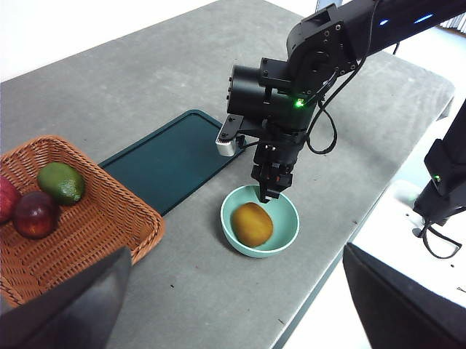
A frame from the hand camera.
the teal bowl real width: 12 cm.
the dull-orange fruit-the flat dark green tray closer to camera: The dull-orange fruit.
the teal bowl observed depth: 51 cm.
real distance the flat dark green tray @ (x=168, y=156) to the dull-orange fruit @ (x=253, y=223): 23 cm.
real distance the teal bowl @ (x=285, y=233) to the wicker basket @ (x=88, y=232): 30 cm.
